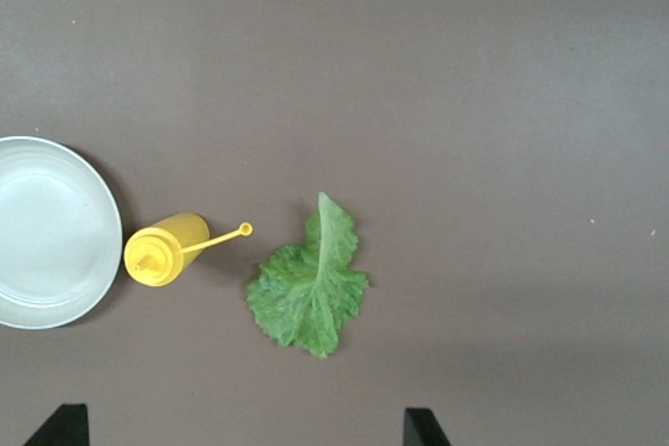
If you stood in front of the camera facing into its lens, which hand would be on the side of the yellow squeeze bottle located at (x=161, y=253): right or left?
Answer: Right.
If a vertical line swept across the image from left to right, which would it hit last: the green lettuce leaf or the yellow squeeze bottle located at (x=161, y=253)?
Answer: The green lettuce leaf.
